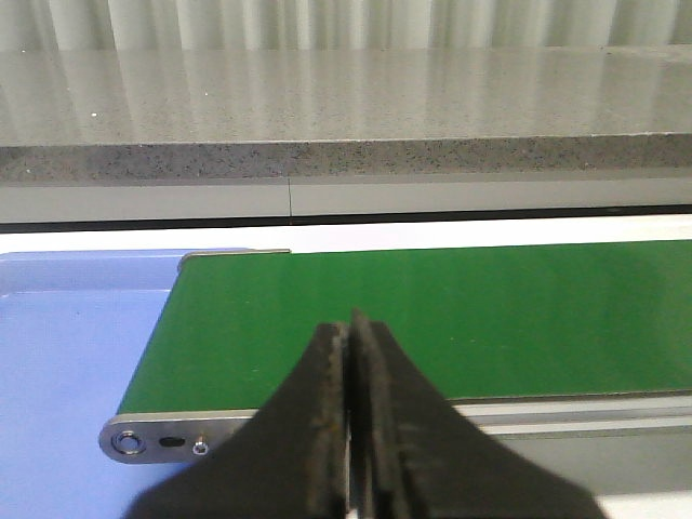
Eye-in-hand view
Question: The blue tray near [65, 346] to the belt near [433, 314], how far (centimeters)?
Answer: 27.7 cm

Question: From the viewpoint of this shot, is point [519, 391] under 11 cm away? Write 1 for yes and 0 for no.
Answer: 0

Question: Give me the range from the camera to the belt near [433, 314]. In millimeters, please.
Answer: 319 mm

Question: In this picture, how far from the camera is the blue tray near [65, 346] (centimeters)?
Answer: 40.0 cm

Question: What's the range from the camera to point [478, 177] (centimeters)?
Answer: 57.6 cm

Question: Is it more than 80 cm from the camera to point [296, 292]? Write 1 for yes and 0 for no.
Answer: 0

